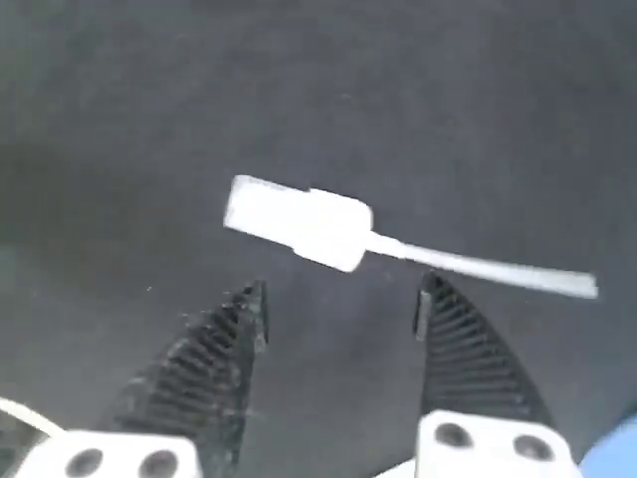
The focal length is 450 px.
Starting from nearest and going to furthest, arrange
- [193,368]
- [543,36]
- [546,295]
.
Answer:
[193,368] → [543,36] → [546,295]

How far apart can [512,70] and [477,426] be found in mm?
107

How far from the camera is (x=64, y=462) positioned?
0.072 meters

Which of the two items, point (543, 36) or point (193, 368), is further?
point (543, 36)

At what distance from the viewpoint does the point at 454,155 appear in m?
0.148

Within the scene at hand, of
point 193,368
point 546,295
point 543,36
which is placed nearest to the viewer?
point 193,368

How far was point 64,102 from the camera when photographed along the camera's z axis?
0.420 ft

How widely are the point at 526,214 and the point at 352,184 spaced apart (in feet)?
0.213

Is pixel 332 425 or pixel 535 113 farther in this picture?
pixel 332 425

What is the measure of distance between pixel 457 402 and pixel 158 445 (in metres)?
0.054

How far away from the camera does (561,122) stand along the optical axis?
14.7 centimetres

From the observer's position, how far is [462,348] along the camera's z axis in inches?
3.92

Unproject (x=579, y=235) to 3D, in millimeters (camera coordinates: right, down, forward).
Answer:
(99, 0, 169)

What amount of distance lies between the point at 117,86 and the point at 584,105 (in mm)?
143

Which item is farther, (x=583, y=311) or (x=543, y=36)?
(x=583, y=311)

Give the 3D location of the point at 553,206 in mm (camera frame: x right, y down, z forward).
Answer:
(86, -10, 161)

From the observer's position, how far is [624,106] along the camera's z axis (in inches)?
5.75

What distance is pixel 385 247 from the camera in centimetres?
16.2

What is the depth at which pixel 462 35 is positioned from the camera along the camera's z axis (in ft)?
0.428

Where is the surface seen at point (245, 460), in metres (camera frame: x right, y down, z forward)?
(-0.031, 0.105, 0.210)

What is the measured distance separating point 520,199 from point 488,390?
9.1 cm

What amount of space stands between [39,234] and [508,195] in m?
0.157

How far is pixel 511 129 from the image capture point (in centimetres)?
14.6
